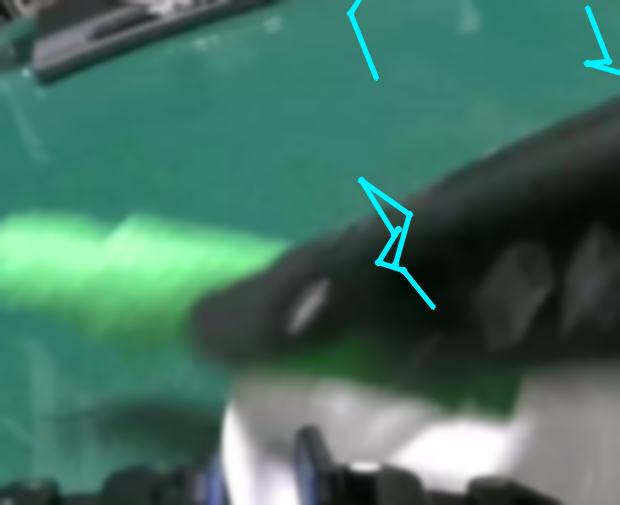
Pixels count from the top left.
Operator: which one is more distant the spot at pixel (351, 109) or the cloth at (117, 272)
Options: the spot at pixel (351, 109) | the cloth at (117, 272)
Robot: the spot at pixel (351, 109)
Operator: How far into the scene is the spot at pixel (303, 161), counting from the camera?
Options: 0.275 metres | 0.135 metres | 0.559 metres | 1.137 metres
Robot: 0.275 metres
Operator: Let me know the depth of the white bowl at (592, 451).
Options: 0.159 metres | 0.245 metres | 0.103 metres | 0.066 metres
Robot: 0.159 metres
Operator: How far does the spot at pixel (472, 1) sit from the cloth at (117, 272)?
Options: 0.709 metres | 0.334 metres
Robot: 0.334 metres
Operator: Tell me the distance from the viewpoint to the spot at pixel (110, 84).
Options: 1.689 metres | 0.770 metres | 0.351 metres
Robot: 0.351 metres
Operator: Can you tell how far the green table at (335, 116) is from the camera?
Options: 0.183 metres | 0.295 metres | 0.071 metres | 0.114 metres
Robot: 0.295 metres
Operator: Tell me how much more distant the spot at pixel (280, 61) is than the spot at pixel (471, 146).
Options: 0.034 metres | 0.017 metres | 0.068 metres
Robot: 0.068 metres
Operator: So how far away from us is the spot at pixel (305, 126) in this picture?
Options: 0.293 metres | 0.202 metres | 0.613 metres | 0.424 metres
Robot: 0.293 metres
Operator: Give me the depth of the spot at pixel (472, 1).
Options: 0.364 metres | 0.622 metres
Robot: 0.364 metres
